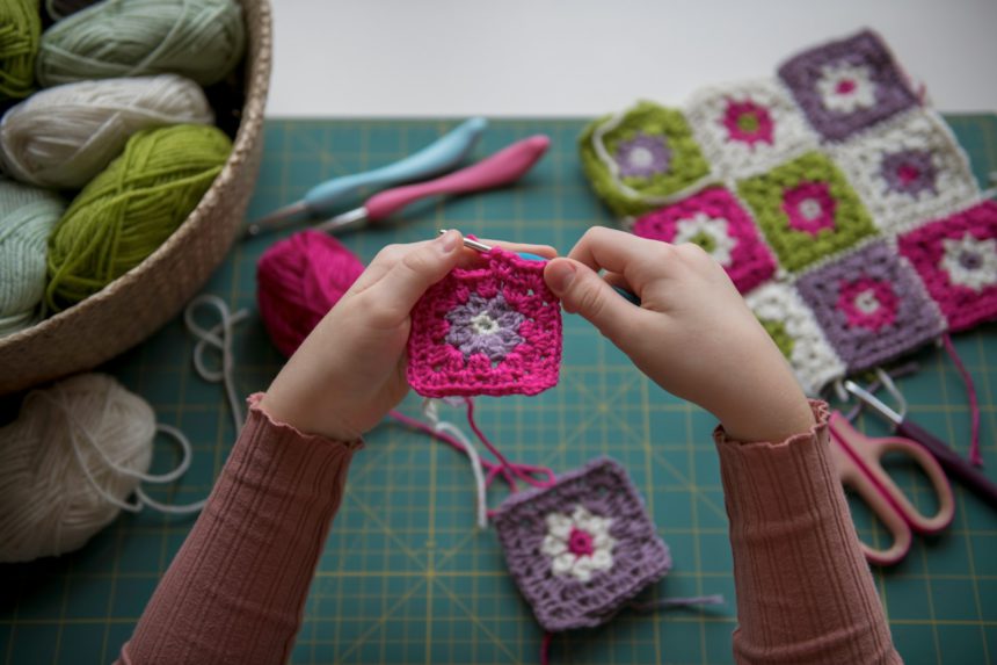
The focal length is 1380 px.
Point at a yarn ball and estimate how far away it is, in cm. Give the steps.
Position in the image: (131, 208)
Edge pixels: (45, 303), (212, 127)
Size in pixels = √((212 - 45)² + (303 - 127)²) = 243 px
True size ≈ 11.7 cm
Distance from the camera = focal length × true size / size in pixels = 1380 × 11.7 / 243 = 66.4 cm
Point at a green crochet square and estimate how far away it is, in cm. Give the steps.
Position in the image: (806, 210)
Edge pixels: (740, 181), (873, 235)
Size in pixels = √((873 - 740)² + (235 - 181)²) = 144 px
True size ≈ 8.0 cm
Distance from the camera = focal length × true size / size in pixels = 1380 × 8.0 / 144 = 76.7 cm
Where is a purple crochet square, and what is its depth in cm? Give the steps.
Position in the image: (581, 547)
Edge pixels: (518, 586), (643, 507)
Size in pixels = √((643 - 518)² + (586 - 507)²) = 148 px
True size ≈ 7.7 cm
Distance from the camera = focal length × true size / size in pixels = 1380 × 7.7 / 148 = 71.8 cm
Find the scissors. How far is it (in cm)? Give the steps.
Position in the image: (883, 488)
Edge pixels: (834, 412), (923, 533)
Size in pixels = √((923 - 834)² + (533 - 412)²) = 150 px
True size ≈ 7.9 cm
Distance from the camera = focal length × true size / size in pixels = 1380 × 7.9 / 150 = 72.7 cm
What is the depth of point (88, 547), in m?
0.72
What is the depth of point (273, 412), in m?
0.59
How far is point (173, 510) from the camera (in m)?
0.72
